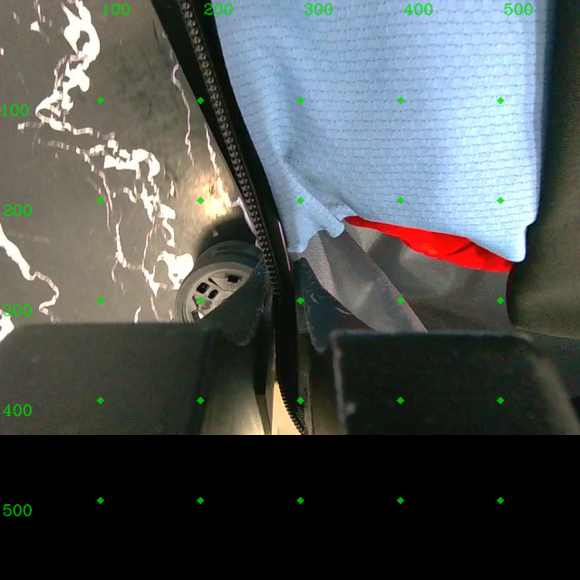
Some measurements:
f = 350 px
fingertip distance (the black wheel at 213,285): 0.068 metres
